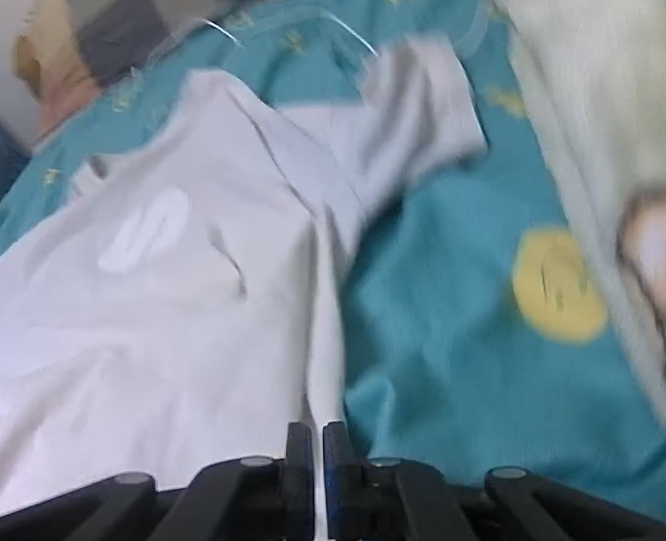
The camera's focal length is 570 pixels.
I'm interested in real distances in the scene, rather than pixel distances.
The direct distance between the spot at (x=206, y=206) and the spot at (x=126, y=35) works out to 657 millimeters.
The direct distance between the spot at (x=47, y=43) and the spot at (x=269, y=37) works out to 568 millimeters.
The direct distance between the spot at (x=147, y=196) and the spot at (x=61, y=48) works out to 661 millimeters.
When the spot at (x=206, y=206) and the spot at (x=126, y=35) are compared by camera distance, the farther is the spot at (x=126, y=35).
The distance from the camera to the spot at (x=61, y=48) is 950 millimeters.
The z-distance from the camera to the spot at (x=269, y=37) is 719 millimeters.
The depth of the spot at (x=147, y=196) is 515 millimeters.
